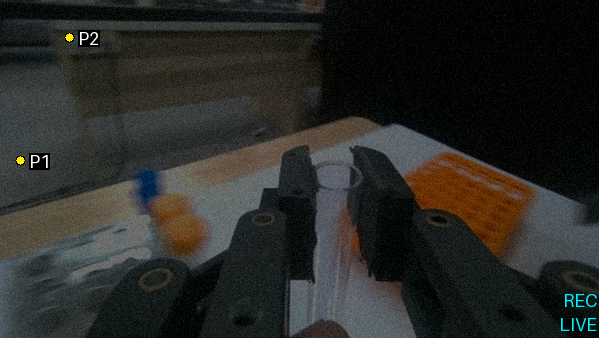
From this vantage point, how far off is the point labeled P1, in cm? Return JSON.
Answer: {"value_cm": 159.1}
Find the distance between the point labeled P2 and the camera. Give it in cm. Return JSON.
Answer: {"value_cm": 113.6}
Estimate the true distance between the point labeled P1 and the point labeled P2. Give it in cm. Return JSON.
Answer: {"value_cm": 87.5}
